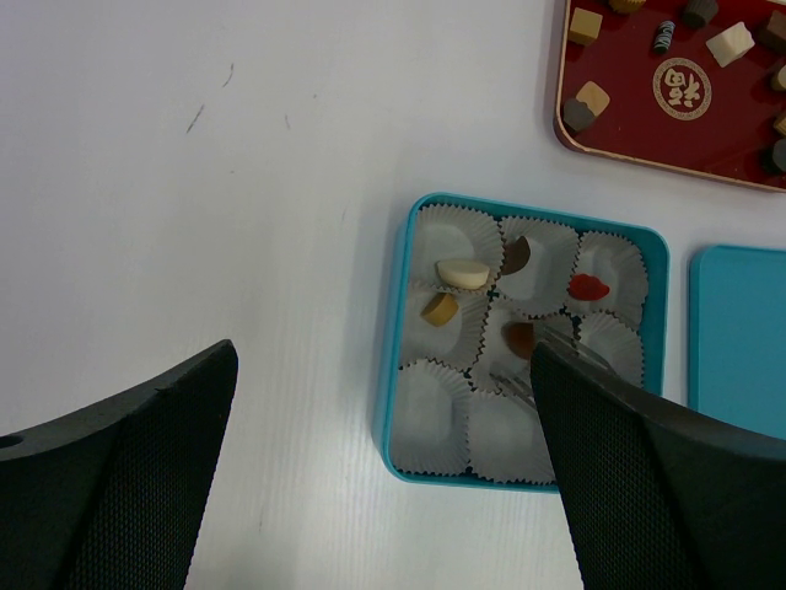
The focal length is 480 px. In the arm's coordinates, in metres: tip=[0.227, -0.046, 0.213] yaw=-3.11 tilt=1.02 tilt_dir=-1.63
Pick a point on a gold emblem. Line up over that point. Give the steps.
Gold emblem: at (680, 82)
Going straight down, the gripper lands at: (344, 360)
Error right in the picture: about 0.278 m
Error up in the picture: about 0.231 m
Picture right, in the arm's axes = (cos(yaw), sin(yaw)) = (cos(-3.11), sin(-3.11)) = (-1.000, -0.032)
Picture up, in the arm's axes = (-sin(yaw), cos(yaw)) = (0.032, -1.000)
Move = error right * picture right + error up * picture up = 0.278 * (-1.000, -0.032) + 0.231 * (0.032, -1.000) = (-0.271, -0.240) m
New position = tip + move = (0.227, -0.046) + (-0.271, -0.240) = (-0.044, -0.286) m
Distance to move = sqrt((-0.271)^2 + (-0.240)^2) = 0.362 m
Lined up before moving (within 0.02 m)? 0.362 >= 0.02, so no
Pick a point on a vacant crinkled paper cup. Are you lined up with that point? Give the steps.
Vacant crinkled paper cup: at (432, 392)
Going straight down, the gripper lands at: (344, 360)
Error right in the picture: about 0.062 m
Error up in the picture: about -0.023 m
Picture right, in the arm's axes = (cos(yaw), sin(yaw)) = (cos(-3.11), sin(-3.11)) = (-1.000, -0.032)
Picture up, in the arm's axes = (-sin(yaw), cos(yaw)) = (0.032, -1.000)
Move = error right * picture right + error up * picture up = 0.062 * (-1.000, -0.032) + (-0.023) * (0.032, -1.000) = (-0.063, 0.021) m
New position = tip + move = (0.227, -0.046) + (-0.063, 0.021) = (0.164, -0.025) m
Distance to move = sqrt((-0.063)^2 + 0.021^2) = 0.066 m
Lined up (within 0.02 m)? 0.066 >= 0.02, so no
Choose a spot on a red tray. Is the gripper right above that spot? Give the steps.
Red tray: at (716, 140)
Going straight down, the gripper lands at: (344, 360)
Error right in the picture: about 0.309 m
Error up in the picture: about 0.183 m
Picture right, in the arm's axes = (cos(yaw), sin(yaw)) = (cos(-3.11), sin(-3.11)) = (-1.000, -0.032)
Picture up, in the arm's axes = (-sin(yaw), cos(yaw)) = (0.032, -1.000)
Move = error right * picture right + error up * picture up = 0.309 * (-1.000, -0.032) + 0.183 * (0.032, -1.000) = (-0.303, -0.193) m
New position = tip + move = (0.227, -0.046) + (-0.303, -0.193) = (-0.076, -0.239) m
Distance to move = sqrt((-0.303)^2 + (-0.193)^2) = 0.359 m
Lined up (within 0.02 m)? 0.359 >= 0.02, so no
